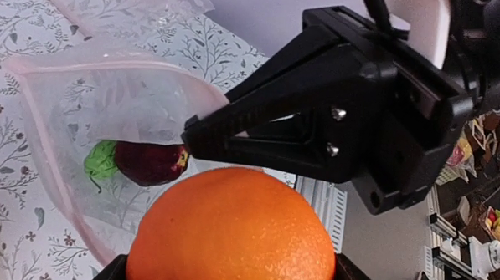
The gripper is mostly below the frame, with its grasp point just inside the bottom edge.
The side-to-side move that centers the gripper on the dark maroon toy apple at pixel (149, 164) is 9 centimetres left.
Depth-wise, along the approach, the dark maroon toy apple at pixel (149, 164) lies in front of the fingers by 18 centimetres.
For the jaws to point directly at the orange at pixel (230, 242), the camera frame direction is up.
